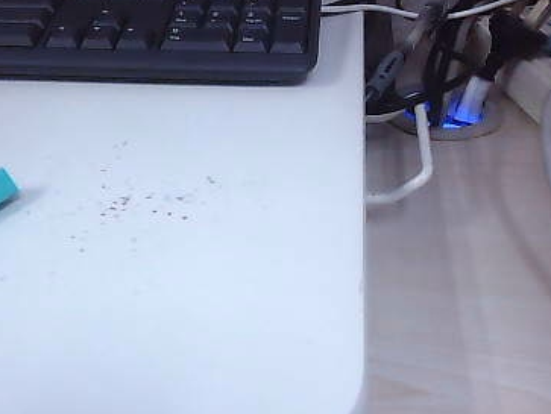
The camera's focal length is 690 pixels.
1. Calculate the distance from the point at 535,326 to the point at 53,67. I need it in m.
Approx. 0.267 meters.
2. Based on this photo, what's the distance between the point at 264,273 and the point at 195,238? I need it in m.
Approx. 0.033 meters.
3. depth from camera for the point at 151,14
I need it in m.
Approx. 0.389 meters.
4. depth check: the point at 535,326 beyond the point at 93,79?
No.
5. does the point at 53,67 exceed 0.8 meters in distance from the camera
No.
